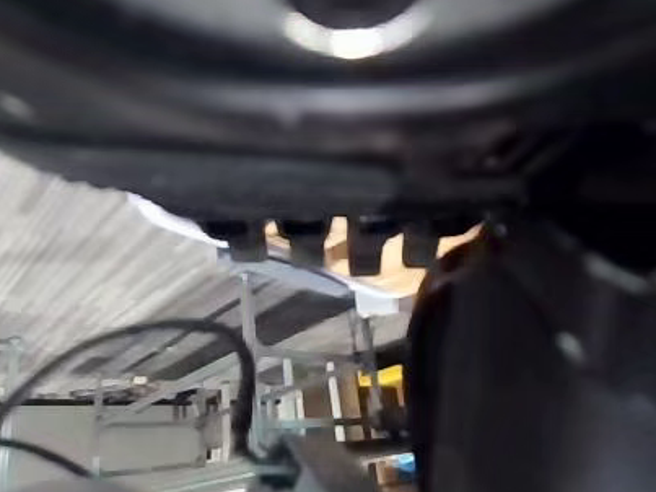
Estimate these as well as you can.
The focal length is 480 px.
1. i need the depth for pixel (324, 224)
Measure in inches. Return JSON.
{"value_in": 4.2}
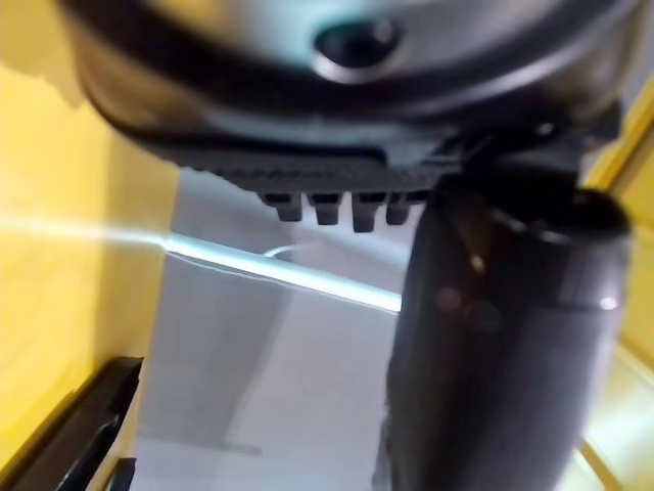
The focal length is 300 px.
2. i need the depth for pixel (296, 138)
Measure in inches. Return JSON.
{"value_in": 2.1}
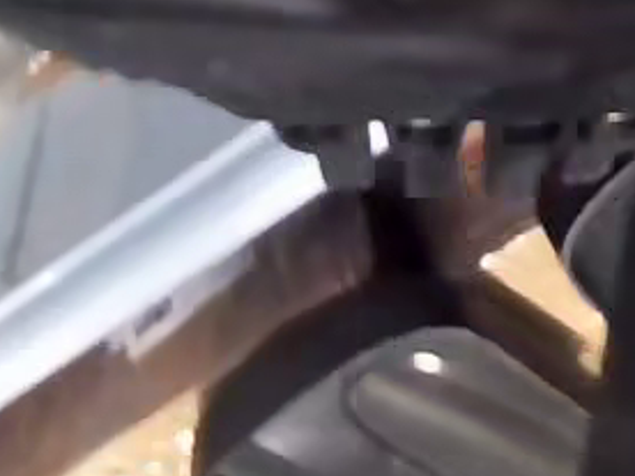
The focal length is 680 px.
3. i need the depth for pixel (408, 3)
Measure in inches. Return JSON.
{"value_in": 2.2}
